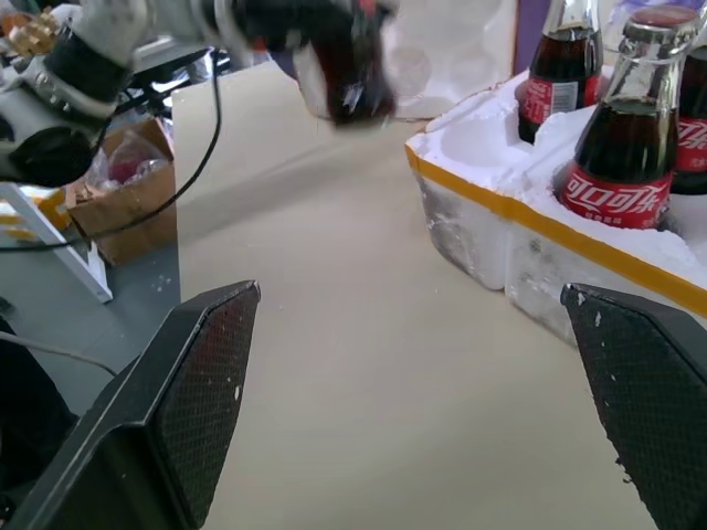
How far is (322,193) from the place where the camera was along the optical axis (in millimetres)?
466

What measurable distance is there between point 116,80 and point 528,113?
0.33m

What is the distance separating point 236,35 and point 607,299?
0.28 metres

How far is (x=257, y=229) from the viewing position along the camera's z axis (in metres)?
0.44

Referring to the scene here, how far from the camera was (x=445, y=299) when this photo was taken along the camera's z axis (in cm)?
33.9

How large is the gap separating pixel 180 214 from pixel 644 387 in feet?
1.58

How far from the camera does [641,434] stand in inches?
2.84

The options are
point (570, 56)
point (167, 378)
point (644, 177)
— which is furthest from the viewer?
point (570, 56)

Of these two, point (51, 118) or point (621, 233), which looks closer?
point (621, 233)

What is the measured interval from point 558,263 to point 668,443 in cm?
19.2

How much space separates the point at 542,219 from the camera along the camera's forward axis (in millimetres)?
232

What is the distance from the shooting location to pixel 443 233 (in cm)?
33.3

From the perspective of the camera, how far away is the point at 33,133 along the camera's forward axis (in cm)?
34.0

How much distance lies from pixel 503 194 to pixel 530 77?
0.429 feet

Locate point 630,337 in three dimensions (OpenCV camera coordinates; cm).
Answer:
(5.0, 1.3, 7.6)

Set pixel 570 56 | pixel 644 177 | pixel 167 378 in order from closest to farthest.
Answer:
pixel 167 378, pixel 644 177, pixel 570 56

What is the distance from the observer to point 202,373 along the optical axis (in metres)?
0.07

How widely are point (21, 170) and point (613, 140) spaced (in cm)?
42.4

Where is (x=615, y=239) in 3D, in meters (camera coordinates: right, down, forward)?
(0.128, -0.012, 0.207)

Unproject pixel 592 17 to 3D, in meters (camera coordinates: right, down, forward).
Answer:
(0.167, -0.170, 0.297)

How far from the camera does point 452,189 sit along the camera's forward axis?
28.5cm

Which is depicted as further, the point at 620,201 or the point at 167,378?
the point at 620,201

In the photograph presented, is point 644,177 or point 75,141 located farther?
point 75,141
